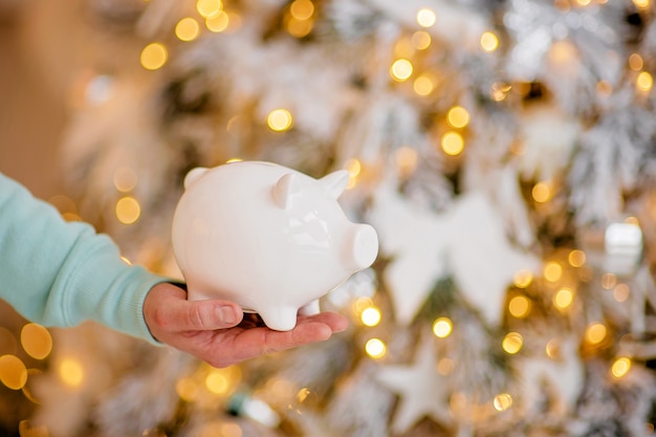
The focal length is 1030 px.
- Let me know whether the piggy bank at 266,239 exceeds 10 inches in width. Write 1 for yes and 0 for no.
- 0
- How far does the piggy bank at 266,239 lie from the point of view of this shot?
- 32.3 inches
